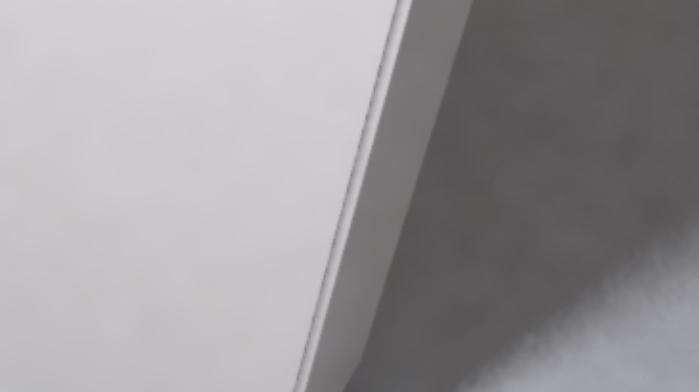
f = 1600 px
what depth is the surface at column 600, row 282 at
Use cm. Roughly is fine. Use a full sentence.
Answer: As far as I can tell, the surface at column 600, row 282 is 130 cm from the camera.
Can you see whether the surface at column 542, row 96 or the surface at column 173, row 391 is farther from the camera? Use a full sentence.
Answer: Comparing how far the surface at column 542, row 96 and the surface at column 173, row 391 are from the camera, the farther is the surface at column 542, row 96.
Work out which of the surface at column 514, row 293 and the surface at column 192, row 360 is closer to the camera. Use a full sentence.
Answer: In the depth comparison of the surface at column 514, row 293 and the surface at column 192, row 360, the closer one is the surface at column 192, row 360.
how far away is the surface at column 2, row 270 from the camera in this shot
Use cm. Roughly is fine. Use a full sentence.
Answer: The surface at column 2, row 270 lies at roughly 103 cm from the camera.
